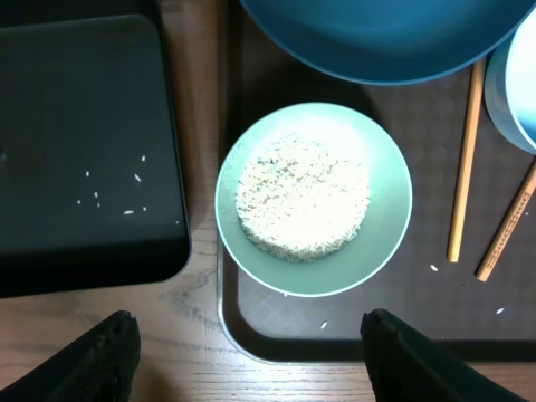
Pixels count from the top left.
Distance from the fingertips to the pale-green bowl at x=327, y=122: 17 cm.
Taken left-right from the claw, the large dark-blue bowl at x=384, y=42 is located 9 cm right.
The TCP, moving up or down in the tool frame to center on the large dark-blue bowl at x=384, y=42, needs to go 6 cm up.
